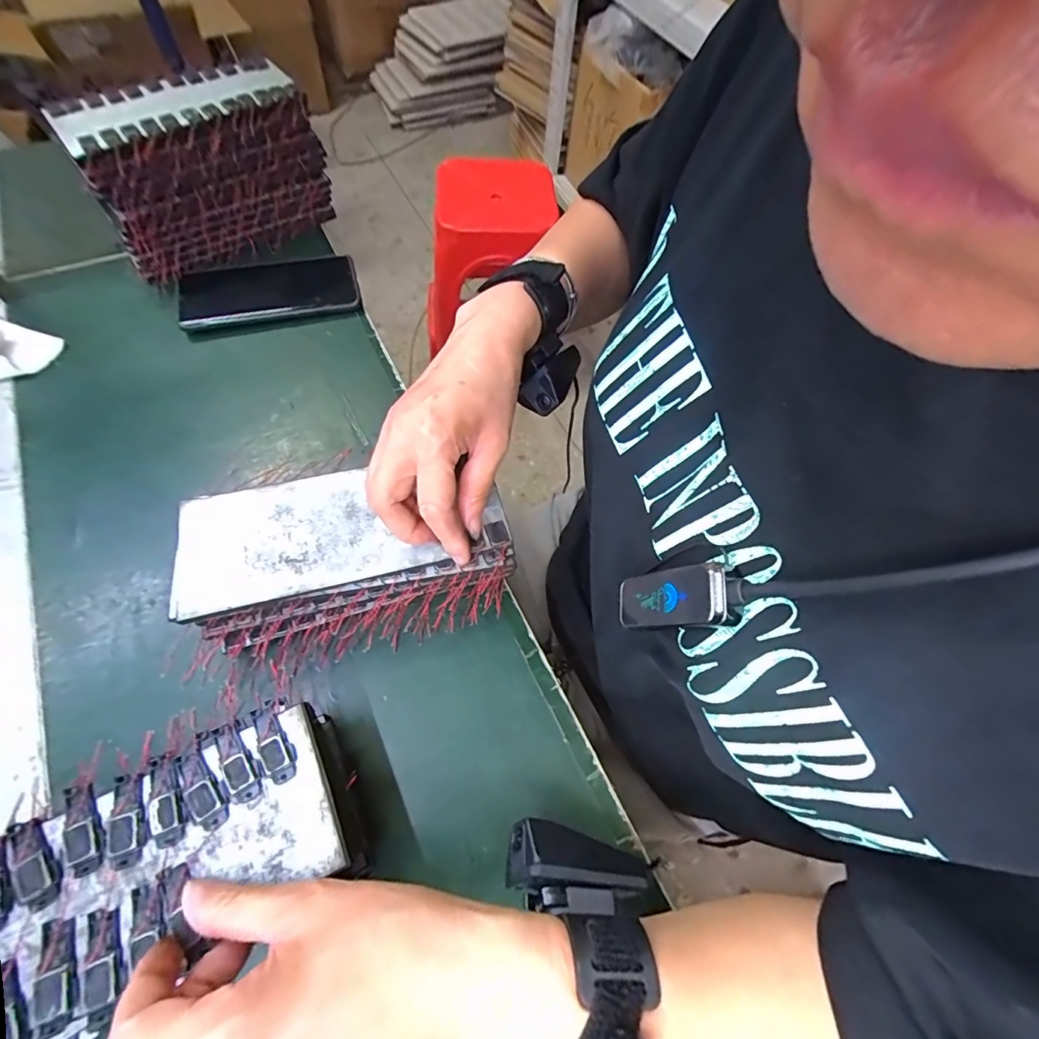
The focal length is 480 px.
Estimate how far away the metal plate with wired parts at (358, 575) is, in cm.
32.9
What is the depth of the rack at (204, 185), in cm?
47.1
